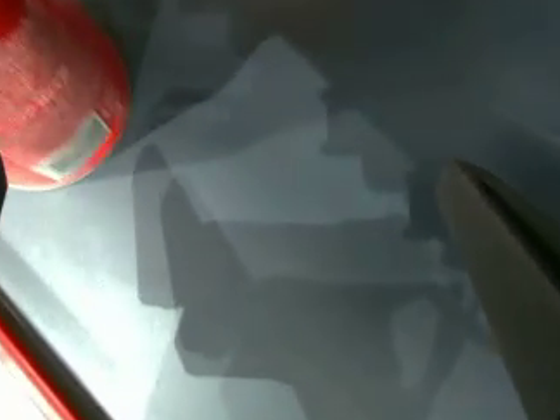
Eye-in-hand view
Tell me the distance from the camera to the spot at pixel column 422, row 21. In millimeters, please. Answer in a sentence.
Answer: It's about 229 millimeters away.
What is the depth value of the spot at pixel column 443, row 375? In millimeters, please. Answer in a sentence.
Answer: Its depth is about 218 millimeters.
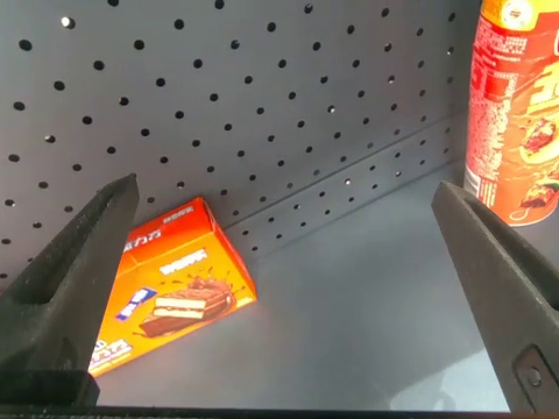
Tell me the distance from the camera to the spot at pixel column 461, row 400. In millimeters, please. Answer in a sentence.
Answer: It's about 244 millimeters away.
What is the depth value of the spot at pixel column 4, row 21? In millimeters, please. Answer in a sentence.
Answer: Its depth is about 169 millimeters.
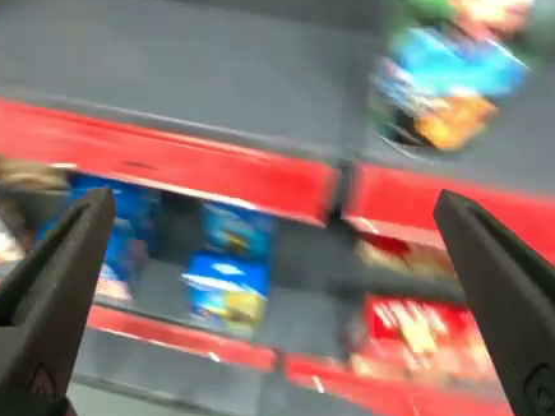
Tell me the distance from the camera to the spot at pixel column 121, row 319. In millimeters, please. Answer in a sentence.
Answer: It's about 603 millimeters away.
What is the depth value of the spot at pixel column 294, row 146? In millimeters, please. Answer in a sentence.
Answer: Its depth is about 265 millimeters.
